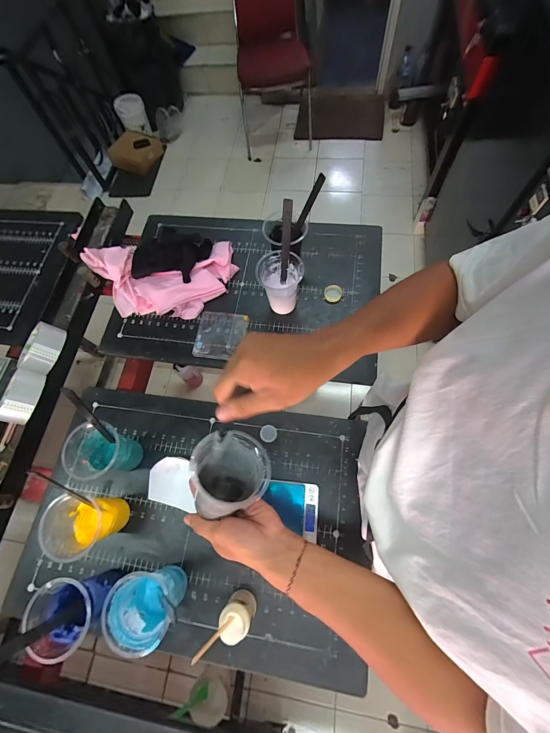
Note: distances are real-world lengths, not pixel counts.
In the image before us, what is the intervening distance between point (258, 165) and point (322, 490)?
2.061 m

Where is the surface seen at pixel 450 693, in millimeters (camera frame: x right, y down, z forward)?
(156, 292, 272)

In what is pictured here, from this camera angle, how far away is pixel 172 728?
1.444 ft

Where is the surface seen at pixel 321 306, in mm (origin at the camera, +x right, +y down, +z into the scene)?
(100, -128, 657)

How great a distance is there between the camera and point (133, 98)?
204.7 cm

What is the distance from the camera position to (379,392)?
52.5 cm

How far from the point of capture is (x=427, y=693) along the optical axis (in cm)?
27.7

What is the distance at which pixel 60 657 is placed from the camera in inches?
15.21

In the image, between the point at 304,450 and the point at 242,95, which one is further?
the point at 242,95

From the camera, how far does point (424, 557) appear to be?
304mm

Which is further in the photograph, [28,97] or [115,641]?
[28,97]

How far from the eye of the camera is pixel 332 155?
6.010ft

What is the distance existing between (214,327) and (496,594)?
0.586 metres

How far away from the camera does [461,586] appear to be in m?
0.256

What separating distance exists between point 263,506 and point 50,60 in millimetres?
2516

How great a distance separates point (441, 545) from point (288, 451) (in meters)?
0.305

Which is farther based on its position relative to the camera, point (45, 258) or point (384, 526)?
point (45, 258)

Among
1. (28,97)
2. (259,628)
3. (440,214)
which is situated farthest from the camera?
(28,97)

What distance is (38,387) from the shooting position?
596 millimetres

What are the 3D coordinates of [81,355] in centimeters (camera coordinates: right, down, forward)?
(-99.2, -5.5, 156.2)

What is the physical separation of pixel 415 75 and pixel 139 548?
2.191 meters

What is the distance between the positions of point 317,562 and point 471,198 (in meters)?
1.621

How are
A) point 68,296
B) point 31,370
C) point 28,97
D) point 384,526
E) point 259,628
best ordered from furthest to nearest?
1. point 28,97
2. point 68,296
3. point 31,370
4. point 259,628
5. point 384,526
